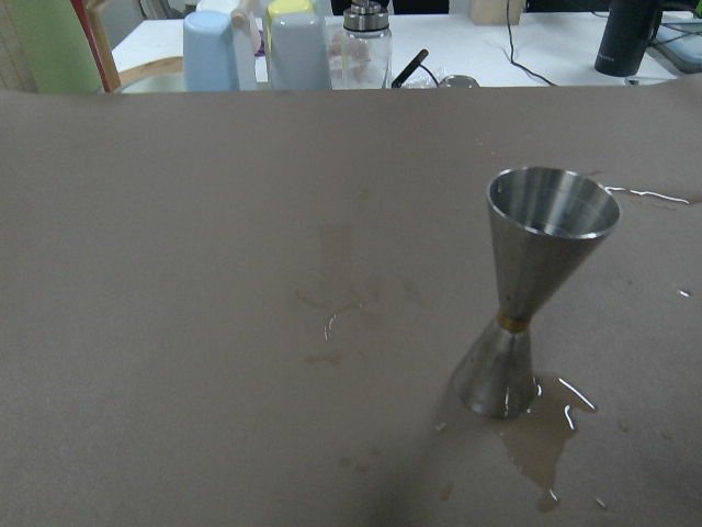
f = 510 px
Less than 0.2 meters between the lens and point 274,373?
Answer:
no
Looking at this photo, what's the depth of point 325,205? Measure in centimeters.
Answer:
38.6
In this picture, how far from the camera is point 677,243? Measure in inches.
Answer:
13.7
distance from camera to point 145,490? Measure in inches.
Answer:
8.7
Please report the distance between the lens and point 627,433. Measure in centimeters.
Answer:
24.0
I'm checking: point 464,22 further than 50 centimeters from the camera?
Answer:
yes
